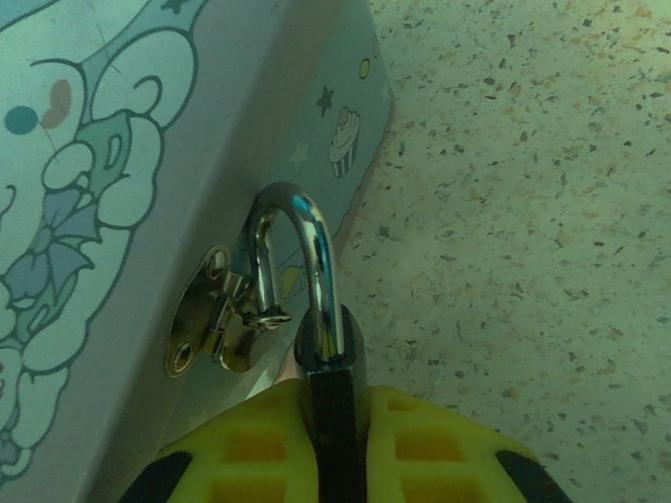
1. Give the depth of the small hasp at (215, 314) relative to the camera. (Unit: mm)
73
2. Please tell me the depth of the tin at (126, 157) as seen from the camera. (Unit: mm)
64
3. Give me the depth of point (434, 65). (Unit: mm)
137
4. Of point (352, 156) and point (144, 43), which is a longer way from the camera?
point (352, 156)
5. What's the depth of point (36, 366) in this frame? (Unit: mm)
61
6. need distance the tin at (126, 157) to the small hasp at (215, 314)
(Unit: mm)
30
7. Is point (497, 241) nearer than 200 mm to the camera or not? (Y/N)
Y
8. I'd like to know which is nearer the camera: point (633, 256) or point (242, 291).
point (242, 291)
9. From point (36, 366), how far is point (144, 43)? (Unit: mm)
54
